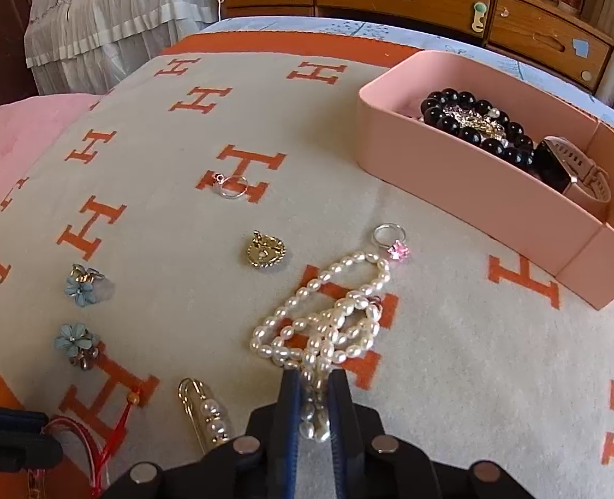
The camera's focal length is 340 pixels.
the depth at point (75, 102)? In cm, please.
64.1
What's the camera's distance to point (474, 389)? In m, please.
0.118
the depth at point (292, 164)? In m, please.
0.201
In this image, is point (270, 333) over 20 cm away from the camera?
No.
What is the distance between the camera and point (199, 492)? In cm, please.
5.5
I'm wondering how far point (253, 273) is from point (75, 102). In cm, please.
84.5
